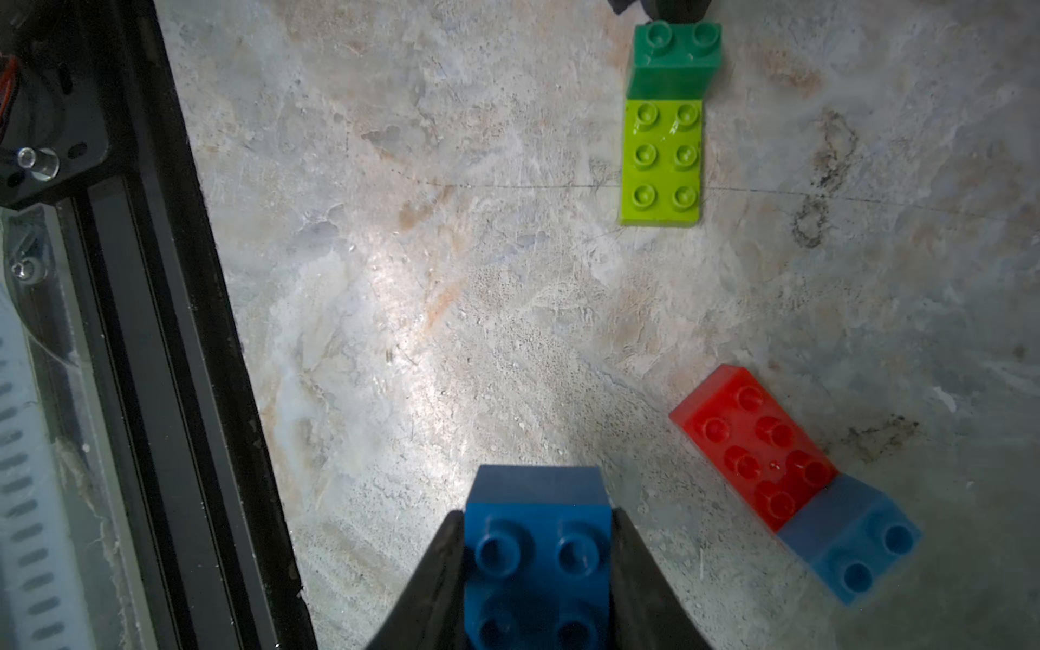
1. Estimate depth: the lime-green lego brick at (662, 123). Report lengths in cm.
About 15.6 centimeters.
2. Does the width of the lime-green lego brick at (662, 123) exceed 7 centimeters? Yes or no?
No.
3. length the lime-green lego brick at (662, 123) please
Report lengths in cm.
It's 5.1 centimeters long.
